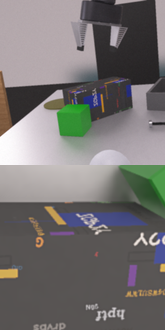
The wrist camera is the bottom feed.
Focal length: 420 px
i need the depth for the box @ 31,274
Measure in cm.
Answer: Looks like 22.3 cm.
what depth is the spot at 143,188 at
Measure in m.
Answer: Roughly 0.274 m.
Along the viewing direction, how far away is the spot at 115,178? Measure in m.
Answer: It's roughly 0.299 m from the lens.
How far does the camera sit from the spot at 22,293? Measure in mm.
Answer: Maybe 225 mm.
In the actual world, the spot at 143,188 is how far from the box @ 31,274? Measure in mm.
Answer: Roughly 99 mm in a straight line.
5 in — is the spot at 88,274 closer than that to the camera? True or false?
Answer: False
